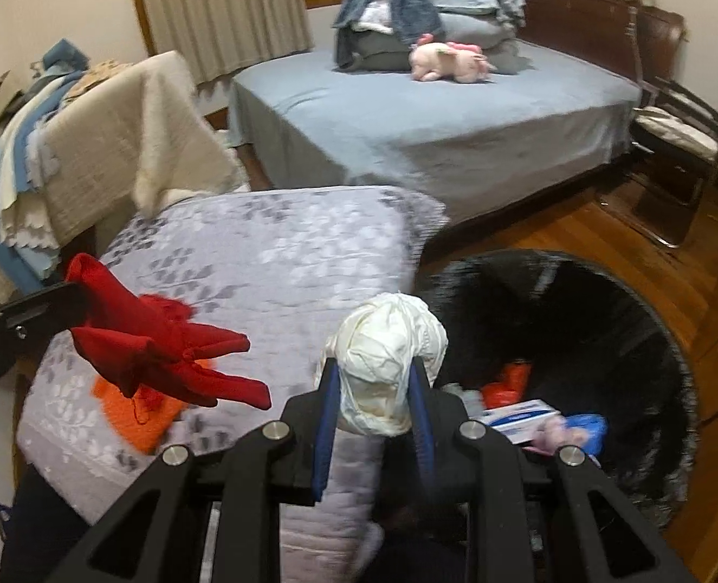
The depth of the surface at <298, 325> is 36.3 cm.
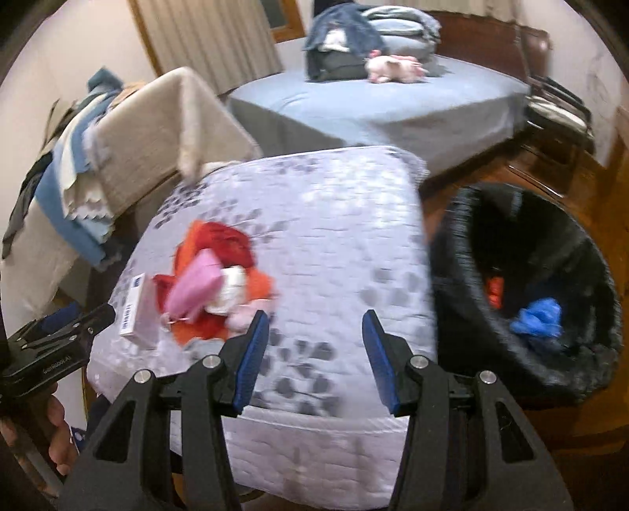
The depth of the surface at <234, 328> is 23.5 cm.
